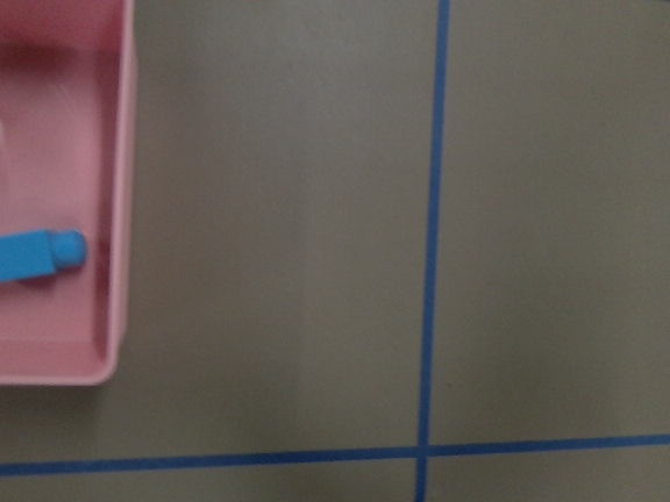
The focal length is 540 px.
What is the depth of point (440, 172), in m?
0.45
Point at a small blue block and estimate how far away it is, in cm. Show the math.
Pixel: (30, 255)
Edges: (35, 230), (42, 275)
Apparent size = sqrt((42 - 35)**2 + (275 - 230)**2) = 46 px
True size ~ 3.1 cm
Distance = focal length * true size / apparent size = 540 * 3.1 / 46 = 36.4 cm
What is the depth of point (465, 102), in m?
0.45
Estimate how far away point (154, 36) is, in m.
0.41
